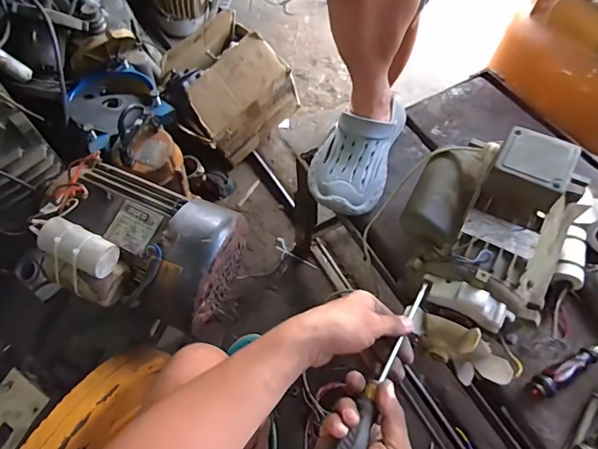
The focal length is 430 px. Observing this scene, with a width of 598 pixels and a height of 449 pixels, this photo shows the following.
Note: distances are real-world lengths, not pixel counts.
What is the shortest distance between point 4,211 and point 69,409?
0.476 metres

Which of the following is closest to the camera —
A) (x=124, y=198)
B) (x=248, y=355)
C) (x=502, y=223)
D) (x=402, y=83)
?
(x=248, y=355)

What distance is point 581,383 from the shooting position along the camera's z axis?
616 millimetres

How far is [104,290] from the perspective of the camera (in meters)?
0.545

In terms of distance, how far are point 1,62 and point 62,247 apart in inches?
24.61

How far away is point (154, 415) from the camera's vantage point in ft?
1.305

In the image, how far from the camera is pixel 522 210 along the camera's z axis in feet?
1.797

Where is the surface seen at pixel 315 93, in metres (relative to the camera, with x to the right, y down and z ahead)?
(0.050, -0.438, 1.454)

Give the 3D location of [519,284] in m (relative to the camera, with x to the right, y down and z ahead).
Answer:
(0.251, 0.069, 0.525)

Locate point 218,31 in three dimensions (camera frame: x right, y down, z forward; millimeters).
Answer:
(-225, -532, 1173)

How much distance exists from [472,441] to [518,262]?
0.572 meters

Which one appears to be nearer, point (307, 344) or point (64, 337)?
point (307, 344)

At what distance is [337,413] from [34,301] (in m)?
0.686

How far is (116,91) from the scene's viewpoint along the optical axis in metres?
1.018

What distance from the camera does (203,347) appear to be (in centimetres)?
51.7

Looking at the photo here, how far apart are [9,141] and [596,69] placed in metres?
1.101

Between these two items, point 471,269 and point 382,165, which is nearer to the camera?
point 471,269

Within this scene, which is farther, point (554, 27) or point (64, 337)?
point (554, 27)

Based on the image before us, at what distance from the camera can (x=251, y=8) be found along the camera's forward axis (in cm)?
154.0

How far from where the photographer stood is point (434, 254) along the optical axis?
0.560 meters

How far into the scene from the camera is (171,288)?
0.570m

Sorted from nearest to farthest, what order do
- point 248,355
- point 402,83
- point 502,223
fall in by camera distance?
point 248,355
point 502,223
point 402,83

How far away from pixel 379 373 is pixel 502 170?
28.2 cm
